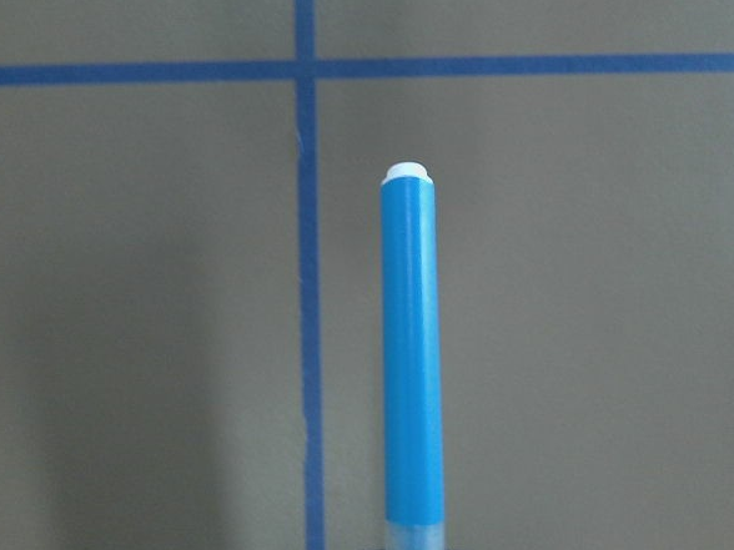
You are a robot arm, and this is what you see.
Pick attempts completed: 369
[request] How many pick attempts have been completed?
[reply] A total of 369 pick attempts have been completed.
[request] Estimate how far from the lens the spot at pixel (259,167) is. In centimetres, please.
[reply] The depth is 29 cm.
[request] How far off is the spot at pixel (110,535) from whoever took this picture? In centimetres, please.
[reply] It's about 30 cm away.
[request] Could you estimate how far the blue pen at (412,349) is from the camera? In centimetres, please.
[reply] The camera is 14 cm from the blue pen at (412,349).
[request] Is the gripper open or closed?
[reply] This cannot be determined, as no gripper fingers are visible in the photo.
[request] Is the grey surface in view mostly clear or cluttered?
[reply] The grey surface is mostly clear.
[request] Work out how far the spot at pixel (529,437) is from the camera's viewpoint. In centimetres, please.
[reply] That's 32 cm.
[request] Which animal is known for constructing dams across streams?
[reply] The beaver
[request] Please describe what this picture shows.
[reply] The picture shows a light blue, pen-shaped object with a white end against a grey surface marked with crossing dark blue lines.
